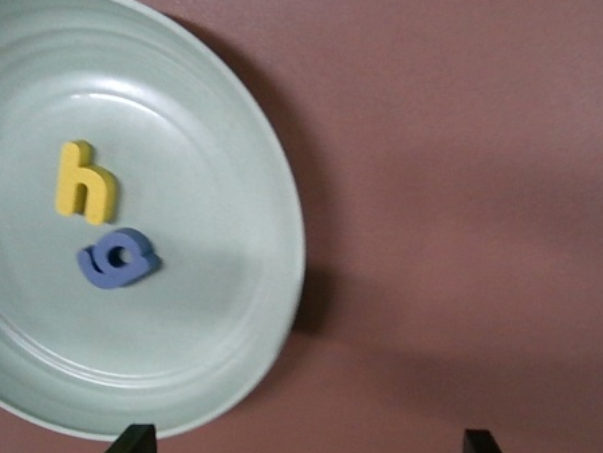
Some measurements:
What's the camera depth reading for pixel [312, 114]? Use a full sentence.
Measured from the camera, pixel [312, 114] is 22.3 cm away.
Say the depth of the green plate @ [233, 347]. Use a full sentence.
From where the picture was taken, the green plate @ [233, 347] is about 24.3 cm away.
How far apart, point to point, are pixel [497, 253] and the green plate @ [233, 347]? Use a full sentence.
In the real scene, pixel [497, 253] and the green plate @ [233, 347] are separated by 12.7 cm, point to point.
